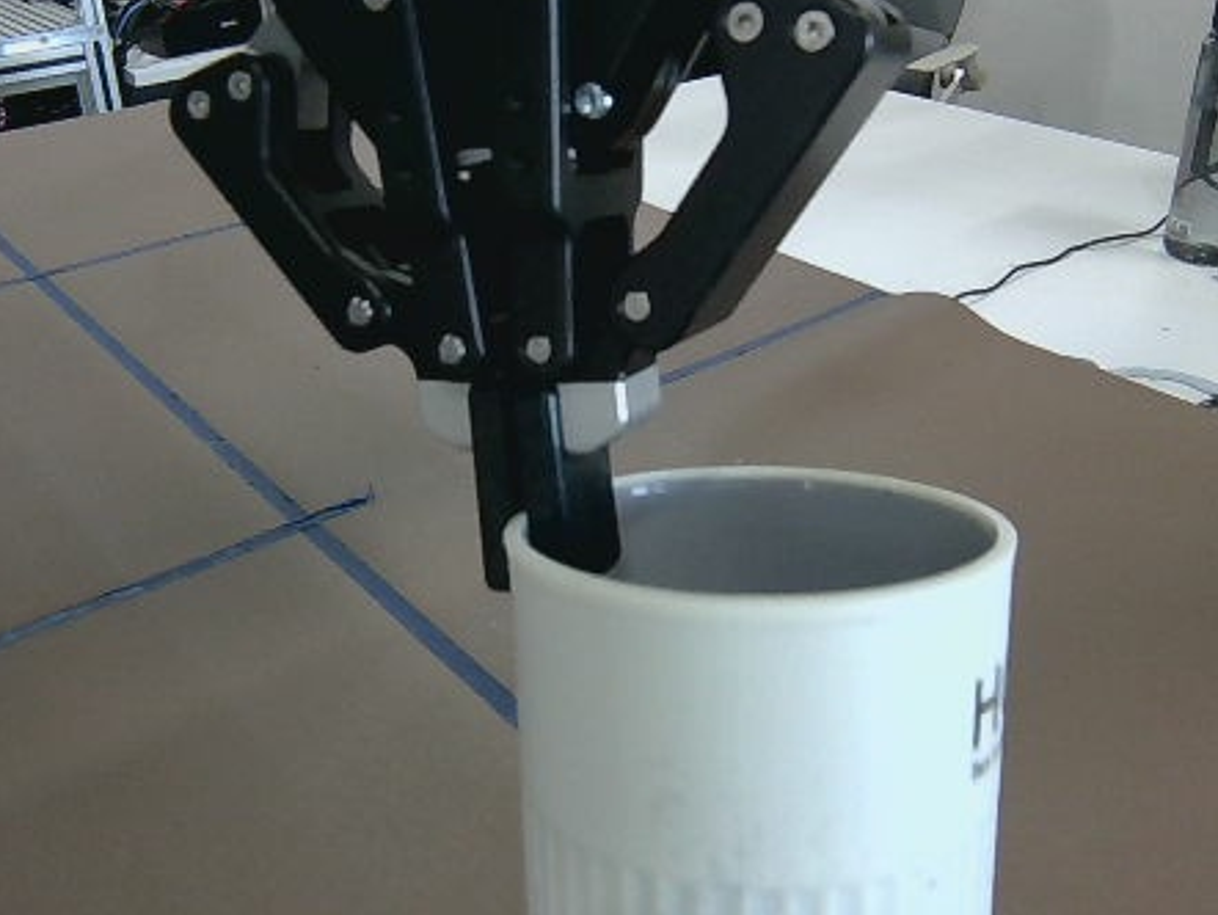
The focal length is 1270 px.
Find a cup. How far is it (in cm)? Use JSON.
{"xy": [761, 709], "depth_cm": 16.4}
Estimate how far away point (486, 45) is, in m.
0.208
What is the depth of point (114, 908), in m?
0.395
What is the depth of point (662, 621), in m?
0.166
